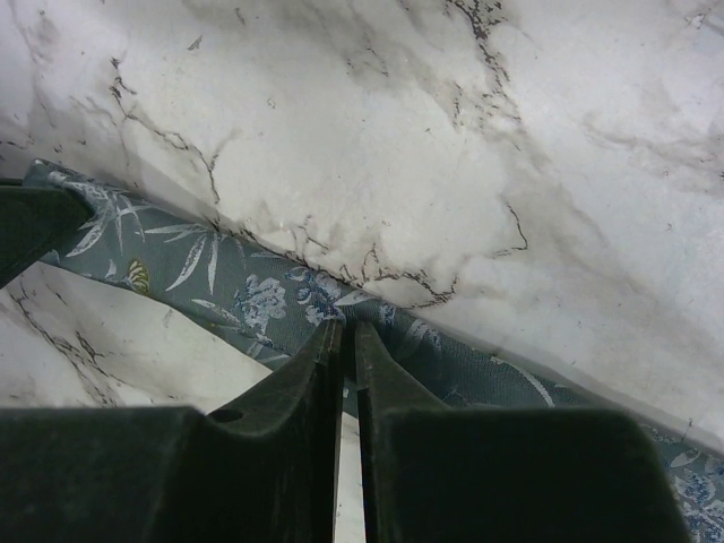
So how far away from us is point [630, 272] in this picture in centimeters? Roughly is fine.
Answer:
12 centimeters from the camera.
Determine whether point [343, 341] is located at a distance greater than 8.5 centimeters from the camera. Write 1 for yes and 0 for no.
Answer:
1
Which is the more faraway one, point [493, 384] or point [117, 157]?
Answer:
Point [117, 157] is the more distant one.
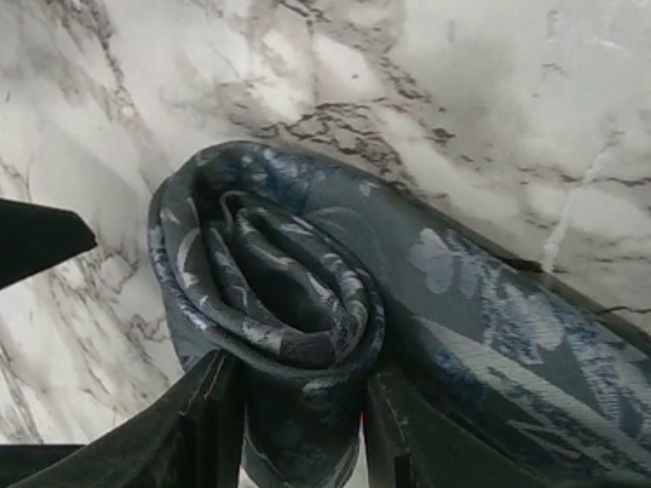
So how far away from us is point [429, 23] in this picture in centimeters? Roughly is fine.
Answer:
14 centimeters from the camera.
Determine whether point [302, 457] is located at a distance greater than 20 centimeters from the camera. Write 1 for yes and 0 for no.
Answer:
0
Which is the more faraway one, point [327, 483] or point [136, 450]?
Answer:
Point [327, 483] is the more distant one.
